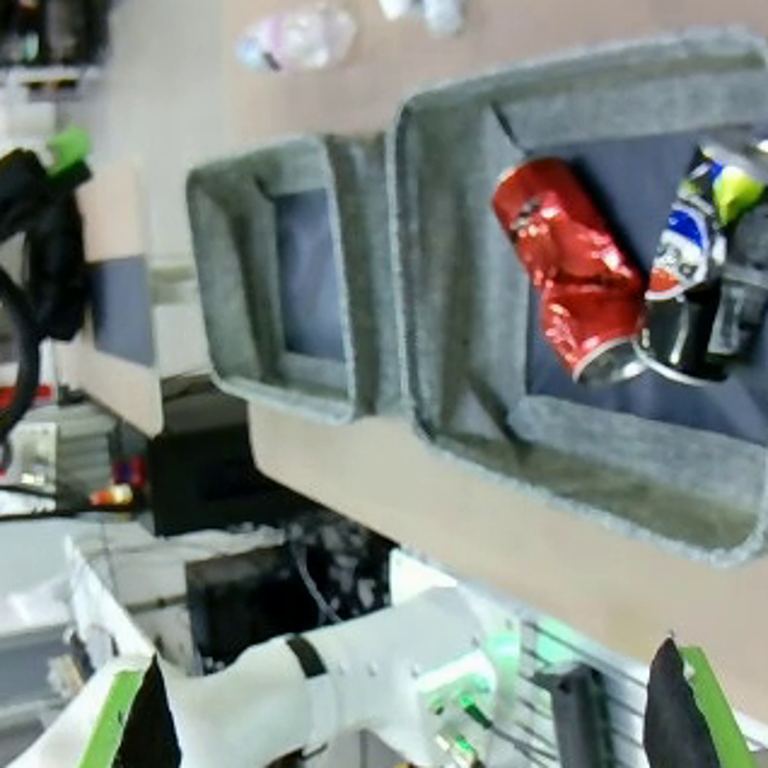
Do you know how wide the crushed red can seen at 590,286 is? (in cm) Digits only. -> 5.3
